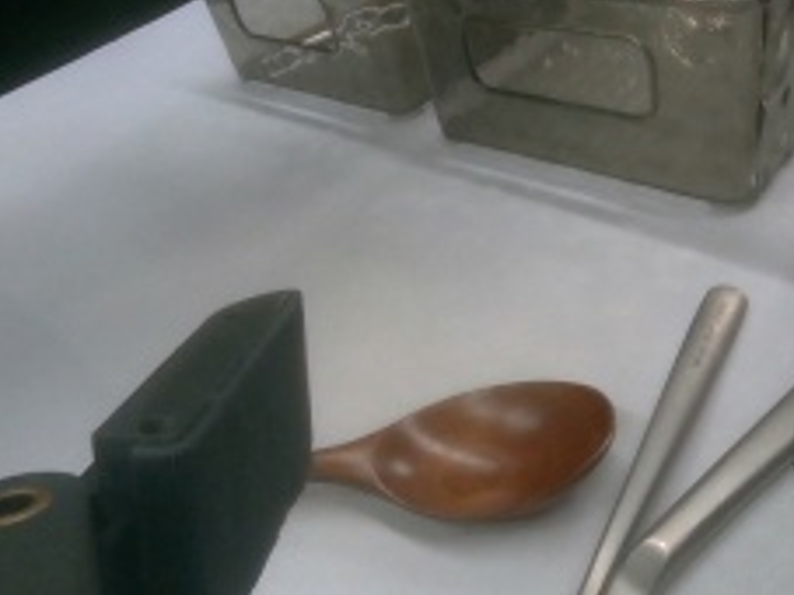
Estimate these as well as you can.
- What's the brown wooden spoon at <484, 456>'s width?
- Approx. 1.3 inches
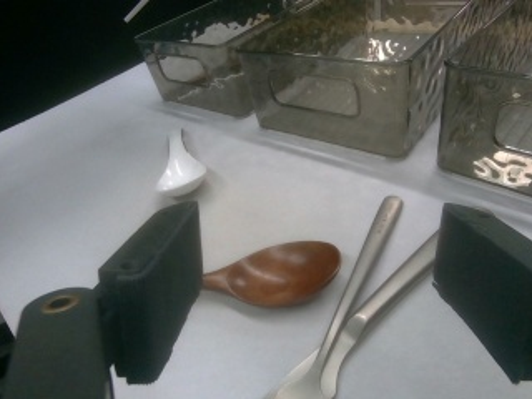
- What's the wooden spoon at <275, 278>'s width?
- Approx. 1.3 inches
